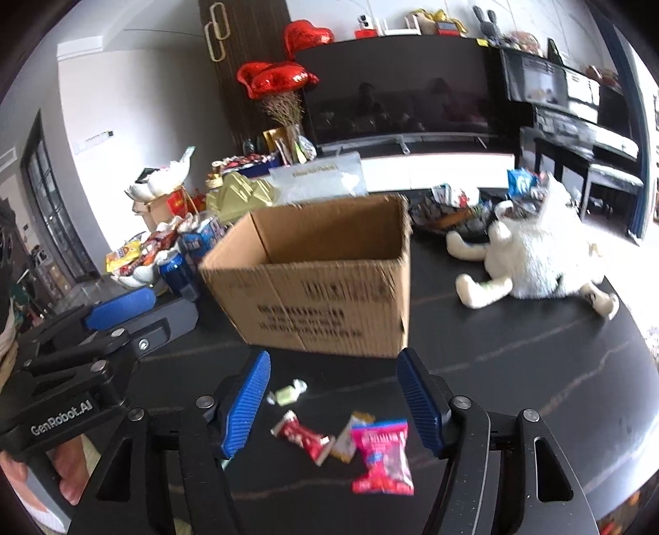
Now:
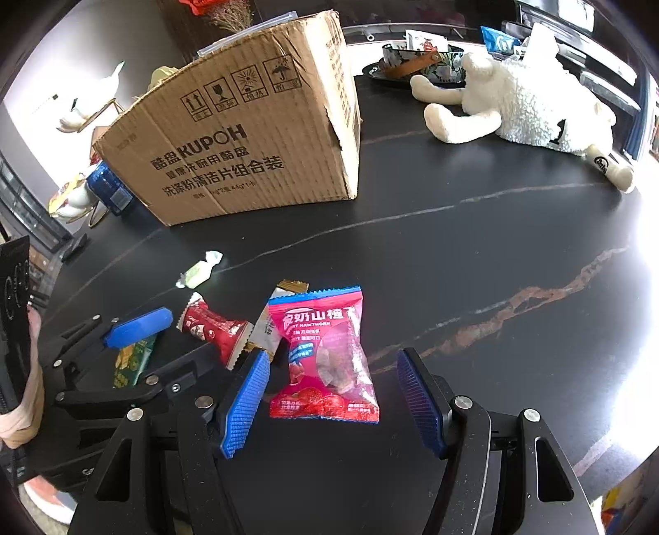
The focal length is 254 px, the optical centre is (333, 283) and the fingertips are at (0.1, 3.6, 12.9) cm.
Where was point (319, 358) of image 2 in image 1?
[384, 461]
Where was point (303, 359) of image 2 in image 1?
[376, 462]
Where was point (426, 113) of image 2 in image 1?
[457, 283]
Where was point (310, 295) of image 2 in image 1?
[377, 424]
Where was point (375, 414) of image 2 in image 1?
[411, 490]
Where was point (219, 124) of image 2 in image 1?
[326, 305]
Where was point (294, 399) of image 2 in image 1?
[367, 482]
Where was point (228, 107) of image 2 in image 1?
[338, 299]
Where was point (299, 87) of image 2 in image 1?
[389, 301]
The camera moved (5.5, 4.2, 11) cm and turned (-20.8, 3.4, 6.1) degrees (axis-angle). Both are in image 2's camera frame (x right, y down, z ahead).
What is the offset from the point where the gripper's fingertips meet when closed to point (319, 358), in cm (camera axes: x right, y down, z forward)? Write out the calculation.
Same point in image 1: (384, 461)
Lens distortion: too large to triangulate
Depth by eye ≈ 12.9 cm
Right of the camera = (x − centre x) × depth ÷ focal length = (319 − 333) × 12.9 ÷ 254 = -0.7 cm
Down from the camera = (y − centre y) × depth ÷ focal length = (358 − 283) × 12.9 ÷ 254 = 3.8 cm
From the fingertips = (right, down, depth) − fingertips = (-0.7, 3.8, 12.9) − (0.1, 3.6, 12.9) = (-0.8, 0.2, 0.0) cm
Between the fingers? yes
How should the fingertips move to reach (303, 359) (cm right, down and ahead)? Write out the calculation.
Same point in image 1: (376, 462)
Lens distortion: too large to triangulate
Depth by eye ≈ 12.7 cm
Right of the camera ≈ -1.6 cm
Down from the camera ≈ 4.0 cm
From the fingertips = (right, down, depth) − fingertips = (-1.6, 4.0, 12.7) − (0.1, 3.6, 12.9) = (-1.7, 0.4, -0.2) cm
Between the fingers? yes
